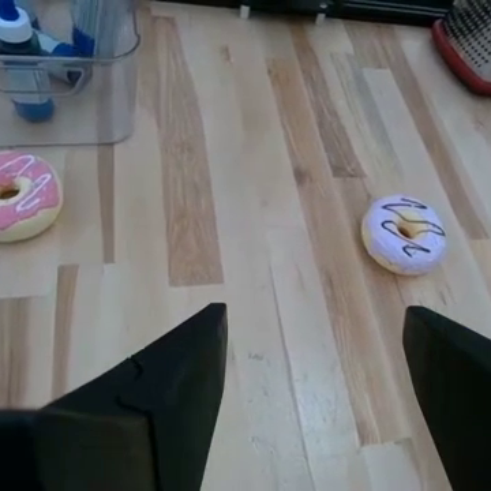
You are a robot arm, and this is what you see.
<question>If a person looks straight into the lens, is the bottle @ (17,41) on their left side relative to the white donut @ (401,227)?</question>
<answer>no</answer>
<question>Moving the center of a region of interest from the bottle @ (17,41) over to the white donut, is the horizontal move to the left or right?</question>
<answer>right</answer>
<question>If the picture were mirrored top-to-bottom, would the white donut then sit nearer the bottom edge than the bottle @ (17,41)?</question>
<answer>no</answer>
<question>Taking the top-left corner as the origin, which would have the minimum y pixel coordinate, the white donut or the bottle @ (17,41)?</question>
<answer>the bottle</answer>
